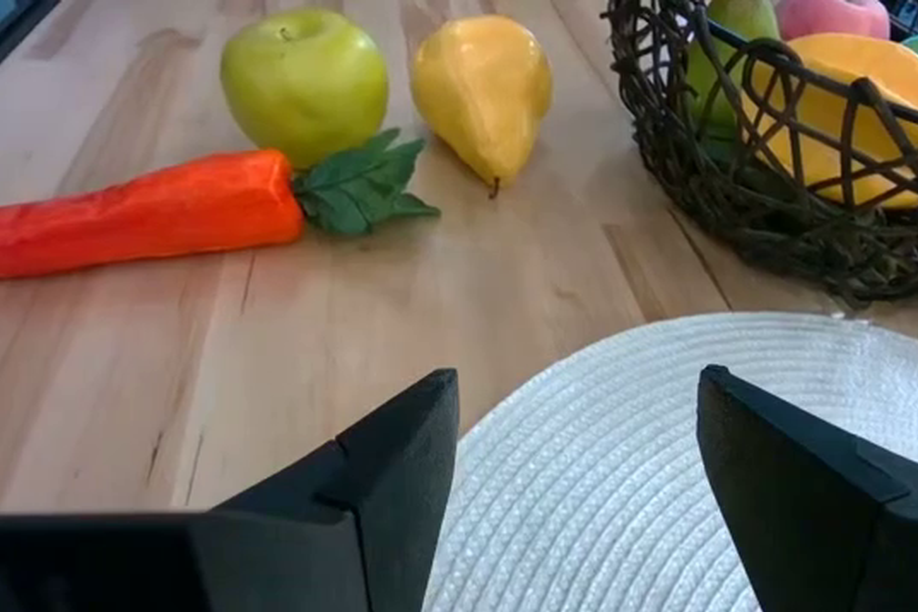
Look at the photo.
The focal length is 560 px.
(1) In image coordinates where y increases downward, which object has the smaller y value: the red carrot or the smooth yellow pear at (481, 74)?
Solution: the smooth yellow pear
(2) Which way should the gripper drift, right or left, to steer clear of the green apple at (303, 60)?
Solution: right
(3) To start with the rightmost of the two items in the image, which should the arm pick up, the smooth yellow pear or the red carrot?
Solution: the smooth yellow pear
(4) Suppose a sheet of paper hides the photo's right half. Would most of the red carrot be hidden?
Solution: no
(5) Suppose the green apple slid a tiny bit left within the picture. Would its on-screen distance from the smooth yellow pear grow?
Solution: yes
